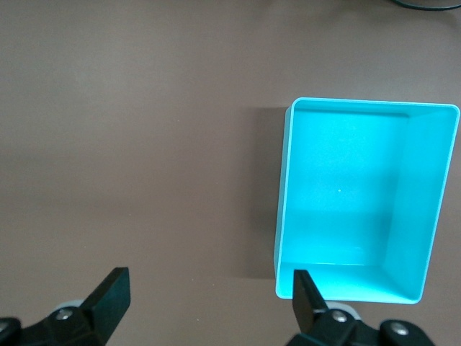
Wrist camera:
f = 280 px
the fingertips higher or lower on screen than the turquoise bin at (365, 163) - Lower
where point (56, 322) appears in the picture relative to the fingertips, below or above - Below
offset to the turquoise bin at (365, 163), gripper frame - Right 10.1 in; up 1.5 in; forward 13.7 in
